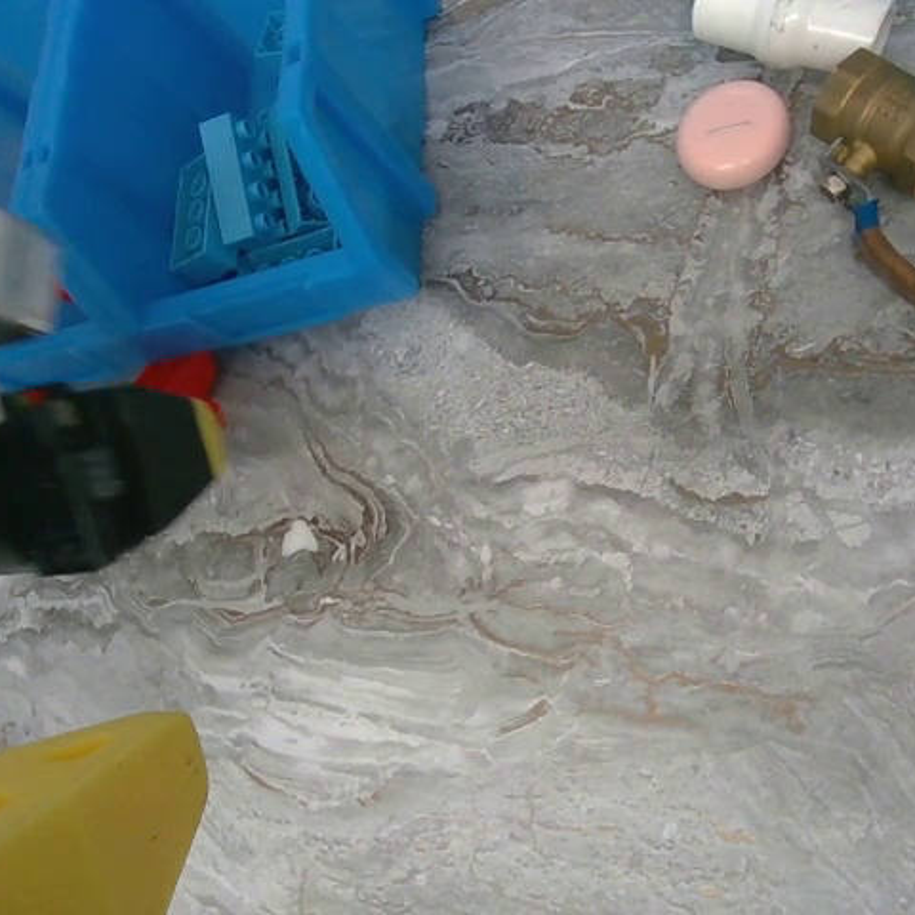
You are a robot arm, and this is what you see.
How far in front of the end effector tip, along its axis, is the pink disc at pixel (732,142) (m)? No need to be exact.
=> About 0.28 metres
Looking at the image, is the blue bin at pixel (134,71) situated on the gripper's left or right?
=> Left
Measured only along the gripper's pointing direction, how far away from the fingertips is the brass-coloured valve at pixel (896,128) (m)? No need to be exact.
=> About 0.24 metres
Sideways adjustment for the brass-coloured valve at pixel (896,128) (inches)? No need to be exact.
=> Right: 5 inches
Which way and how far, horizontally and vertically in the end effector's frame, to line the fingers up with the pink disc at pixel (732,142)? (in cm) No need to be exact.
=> Right: 7 centimetres, then up: 6 centimetres
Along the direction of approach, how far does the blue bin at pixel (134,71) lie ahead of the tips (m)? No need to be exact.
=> About 0.37 metres
